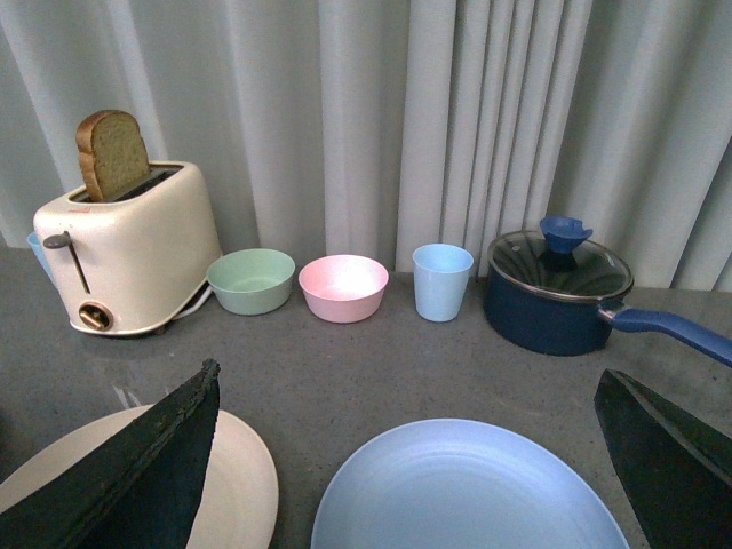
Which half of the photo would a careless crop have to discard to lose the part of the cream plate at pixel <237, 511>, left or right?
left

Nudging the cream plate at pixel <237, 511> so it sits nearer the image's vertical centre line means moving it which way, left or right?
right

